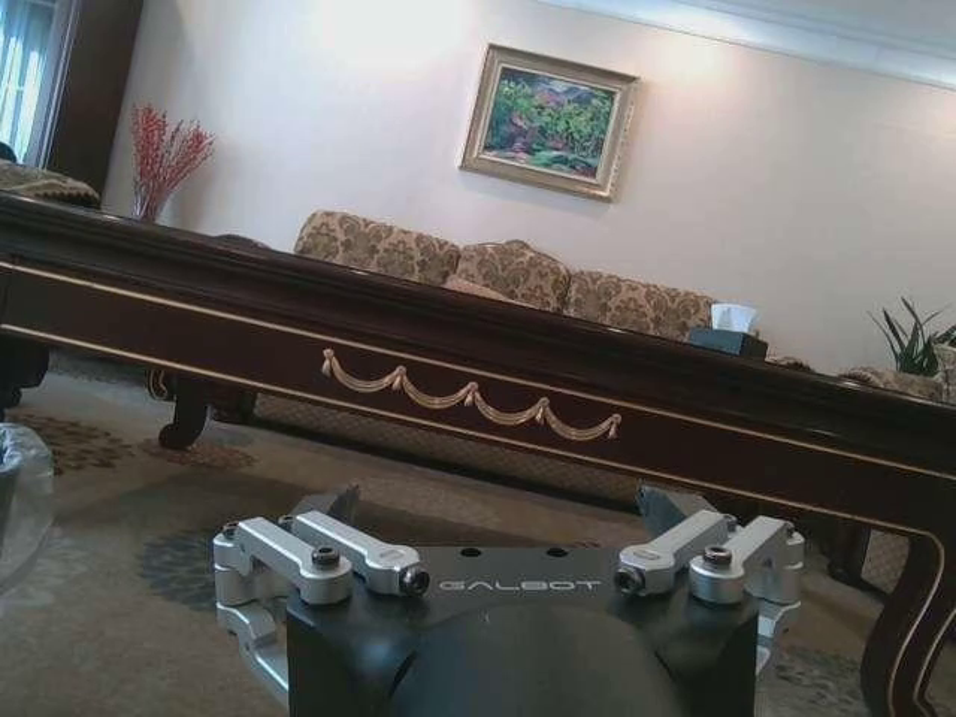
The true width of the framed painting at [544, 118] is 0.8 meters.
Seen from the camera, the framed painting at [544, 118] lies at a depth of 3.0 meters.
